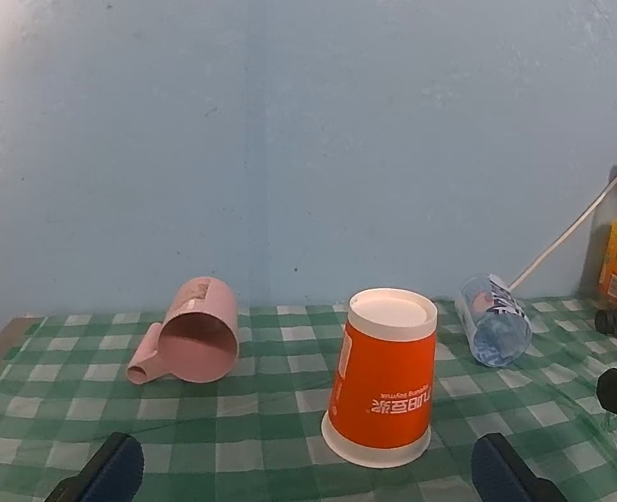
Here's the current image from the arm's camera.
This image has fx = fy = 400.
What's the z-distance of point (x=497, y=156) from the camera, in m?
=> Maybe 0.476 meters.
delta depth point (x=573, y=207) vs point (x=100, y=394), in m?
=> Around 0.199 meters deeper.
Please tell me the depth of point (x=226, y=77) as seen from the camera. (Unit: m)
=> I'd estimate 0.411 meters.
Depth reading at point (x=394, y=307), in m?
=> 0.262 meters, roughly.
